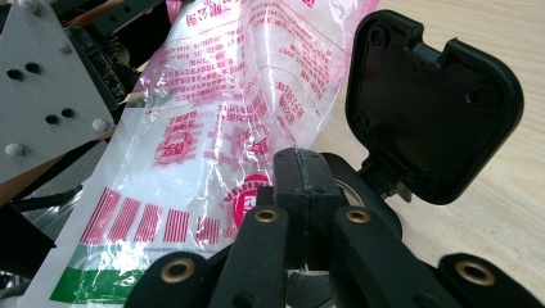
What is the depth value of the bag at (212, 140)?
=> roughly 13.0 cm
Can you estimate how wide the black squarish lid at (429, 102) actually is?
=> roughly 7.3 cm
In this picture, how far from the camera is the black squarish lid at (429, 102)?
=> roughly 10.8 cm
